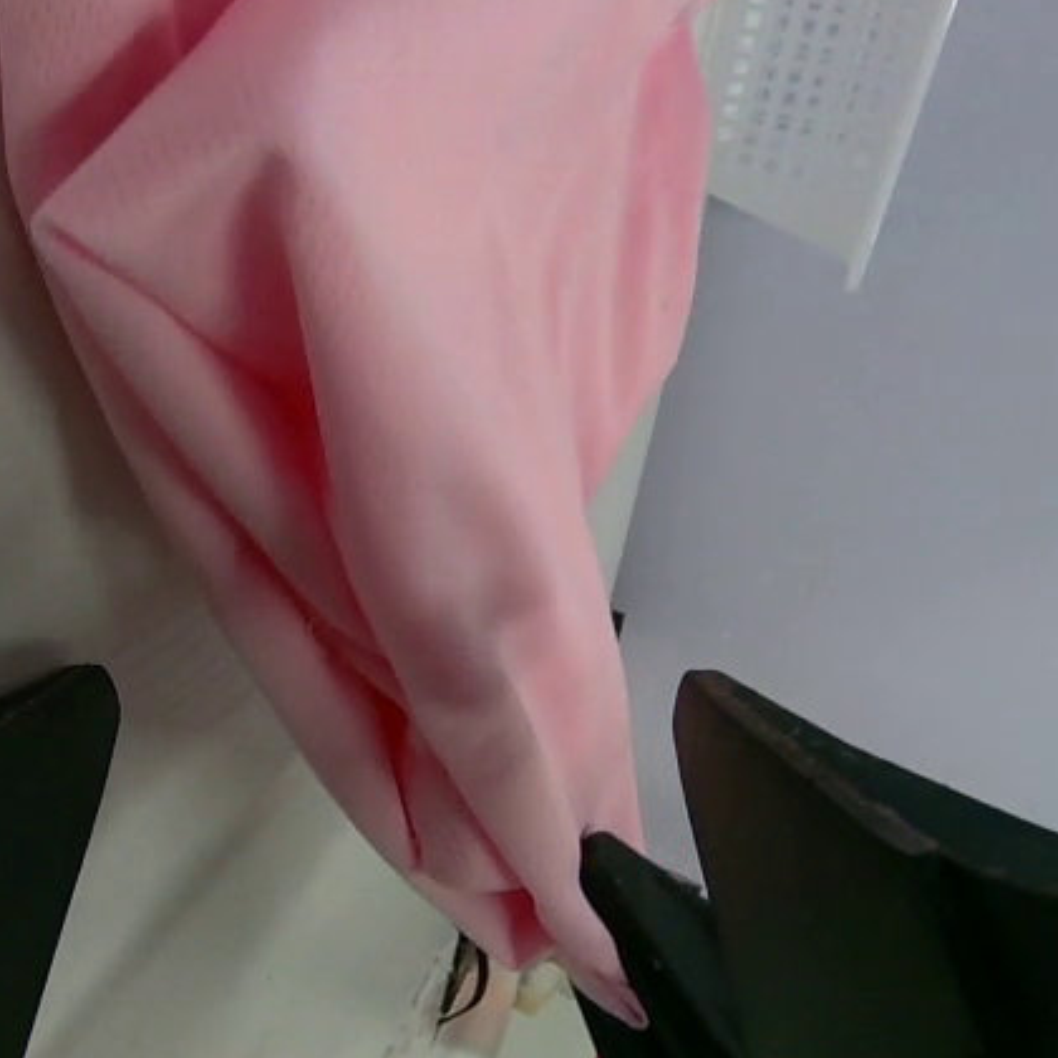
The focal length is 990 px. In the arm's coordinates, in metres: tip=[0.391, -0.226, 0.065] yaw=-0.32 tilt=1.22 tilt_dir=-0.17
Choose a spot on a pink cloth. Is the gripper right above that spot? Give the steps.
Pink cloth: at (361, 205)
Where the gripper would land: (389, 684)
Offset right in the picture ≈ 0.013 m (measured in the arm's xy plane; from this camera angle, the point appears left of the landing spot)
Offset up in the picture ≈ 0.068 m
Picture right, in the arm's axes = (cos(yaw), sin(yaw)) = (cos(-0.32), sin(-0.32)) = (0.949, -0.315)
Picture up, in the arm's axes = (-sin(yaw), cos(yaw)) = (0.315, 0.949)
Move = offset right × picture right + offset up × picture up = 0.013 × (0.949, -0.315) + 0.068 × (0.315, 0.949) = (0.034, 0.060) m
Target = tip + move = (0.391, -0.226) + (0.034, 0.060) = (0.425, -0.166) m
Length of the move = √(0.034² + 0.060²) = 0.069 m
Lined up (within 0.02 m)? 0.069 ≥ 0.02, so no
